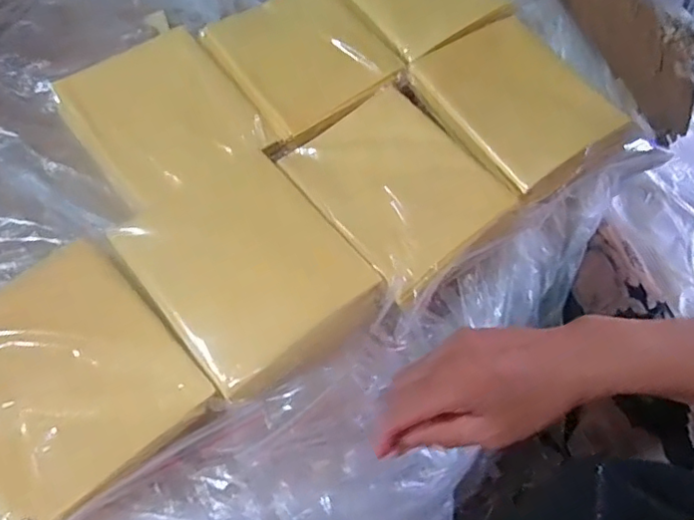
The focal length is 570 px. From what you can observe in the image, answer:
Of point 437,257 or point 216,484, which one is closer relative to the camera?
point 216,484

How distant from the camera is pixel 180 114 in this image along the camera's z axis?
614 millimetres

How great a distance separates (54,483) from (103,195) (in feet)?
0.928

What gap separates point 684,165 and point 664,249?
19.2cm

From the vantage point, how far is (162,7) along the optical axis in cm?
72.4

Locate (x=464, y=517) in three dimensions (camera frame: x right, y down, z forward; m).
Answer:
(0.109, 0.230, 0.532)

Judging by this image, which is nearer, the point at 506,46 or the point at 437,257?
the point at 437,257

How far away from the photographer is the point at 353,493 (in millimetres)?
456

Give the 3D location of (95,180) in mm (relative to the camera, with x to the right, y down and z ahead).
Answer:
(-254, -85, 620)

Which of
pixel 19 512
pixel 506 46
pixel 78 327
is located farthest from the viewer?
pixel 506 46

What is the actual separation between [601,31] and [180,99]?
1.586 feet

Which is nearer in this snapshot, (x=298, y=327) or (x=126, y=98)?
(x=298, y=327)

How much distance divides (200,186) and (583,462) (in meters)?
0.454

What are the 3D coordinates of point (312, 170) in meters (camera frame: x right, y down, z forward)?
(-0.031, -0.090, 0.570)

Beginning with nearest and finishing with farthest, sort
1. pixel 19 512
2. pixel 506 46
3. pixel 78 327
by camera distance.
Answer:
pixel 19 512
pixel 78 327
pixel 506 46

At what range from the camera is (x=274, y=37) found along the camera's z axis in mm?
652

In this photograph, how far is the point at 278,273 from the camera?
52.7 centimetres

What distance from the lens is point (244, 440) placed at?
0.467 meters

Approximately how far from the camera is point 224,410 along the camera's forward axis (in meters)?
0.474

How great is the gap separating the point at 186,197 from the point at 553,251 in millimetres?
367

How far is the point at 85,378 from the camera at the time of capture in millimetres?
480

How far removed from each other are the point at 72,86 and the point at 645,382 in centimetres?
60.4

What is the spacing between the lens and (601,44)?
635 mm
